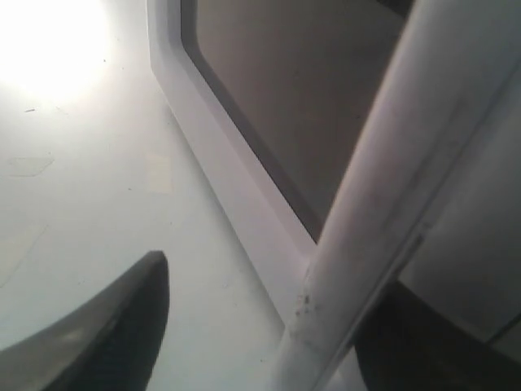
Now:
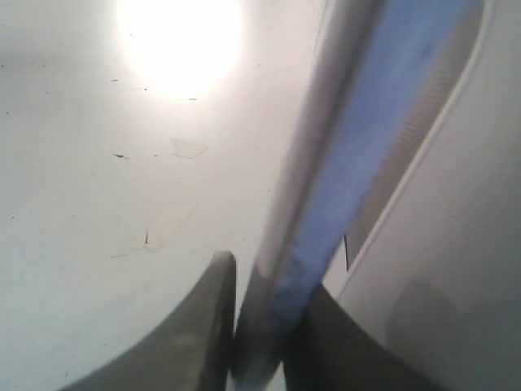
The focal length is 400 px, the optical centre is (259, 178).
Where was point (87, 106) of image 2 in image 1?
out of view
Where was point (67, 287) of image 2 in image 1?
out of view
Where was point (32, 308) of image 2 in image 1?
out of view
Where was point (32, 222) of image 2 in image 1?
out of view
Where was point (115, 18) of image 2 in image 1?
out of view
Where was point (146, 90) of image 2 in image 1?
out of view
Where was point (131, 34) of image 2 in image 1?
out of view
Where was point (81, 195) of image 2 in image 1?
out of view
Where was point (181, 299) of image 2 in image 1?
[30, 337]
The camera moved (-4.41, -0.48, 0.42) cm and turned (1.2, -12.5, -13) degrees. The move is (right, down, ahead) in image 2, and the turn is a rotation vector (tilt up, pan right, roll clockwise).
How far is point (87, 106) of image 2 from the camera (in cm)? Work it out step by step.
In image 1: out of view, so can't triangulate
Depth ≈ 36.2 cm
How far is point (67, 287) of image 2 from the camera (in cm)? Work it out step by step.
In image 1: out of view, so can't triangulate
Depth ≈ 23.1 cm
